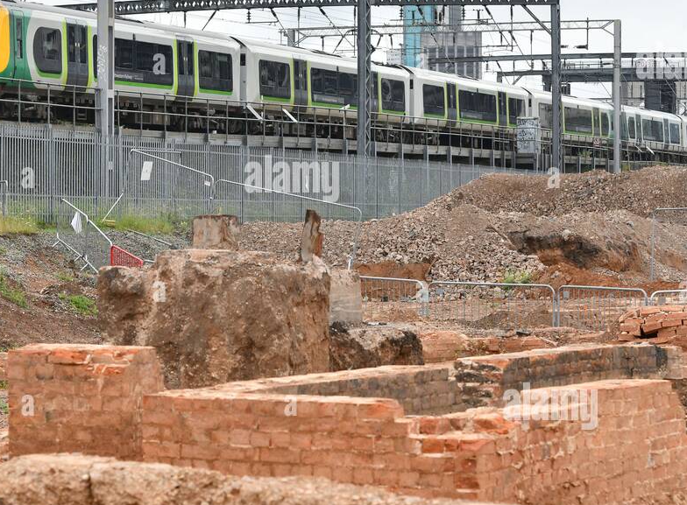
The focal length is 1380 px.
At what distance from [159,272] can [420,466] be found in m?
5.05

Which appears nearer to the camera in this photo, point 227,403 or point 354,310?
point 227,403

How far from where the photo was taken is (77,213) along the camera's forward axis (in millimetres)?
25060

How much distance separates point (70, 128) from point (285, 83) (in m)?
9.88

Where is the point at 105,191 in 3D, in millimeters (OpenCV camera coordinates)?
(-4704, -1212, 27150)

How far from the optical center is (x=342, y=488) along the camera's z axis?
6.43m

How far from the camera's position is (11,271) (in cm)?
2240

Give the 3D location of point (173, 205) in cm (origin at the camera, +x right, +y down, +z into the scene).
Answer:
(-354, -98, 2854)

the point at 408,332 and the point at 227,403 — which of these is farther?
the point at 408,332

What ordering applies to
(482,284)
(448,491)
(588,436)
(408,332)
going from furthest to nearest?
1. (482,284)
2. (408,332)
3. (588,436)
4. (448,491)

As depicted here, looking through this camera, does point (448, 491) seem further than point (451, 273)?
No

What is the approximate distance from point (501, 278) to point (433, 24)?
1136cm

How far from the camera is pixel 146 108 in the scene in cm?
3417

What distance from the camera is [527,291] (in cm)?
2683

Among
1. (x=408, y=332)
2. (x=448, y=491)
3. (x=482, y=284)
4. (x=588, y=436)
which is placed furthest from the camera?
(x=482, y=284)

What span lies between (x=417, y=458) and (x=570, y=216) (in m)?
27.2

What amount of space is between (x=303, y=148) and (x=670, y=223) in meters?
10.3

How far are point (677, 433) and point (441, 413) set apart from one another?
1.77 m

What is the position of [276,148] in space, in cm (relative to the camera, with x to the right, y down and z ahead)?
(-168, -262, 3460)

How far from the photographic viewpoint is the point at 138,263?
24.4m

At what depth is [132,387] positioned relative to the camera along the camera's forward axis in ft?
28.8

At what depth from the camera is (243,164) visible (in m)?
31.0

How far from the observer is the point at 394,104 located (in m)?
43.6
